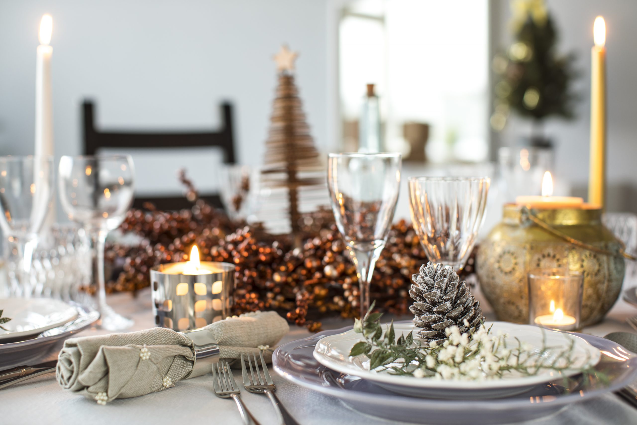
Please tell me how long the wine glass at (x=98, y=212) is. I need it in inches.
7.2

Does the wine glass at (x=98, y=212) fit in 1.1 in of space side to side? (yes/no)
No

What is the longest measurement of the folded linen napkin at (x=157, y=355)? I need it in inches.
7.2

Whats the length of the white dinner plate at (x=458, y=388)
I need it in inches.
7.9

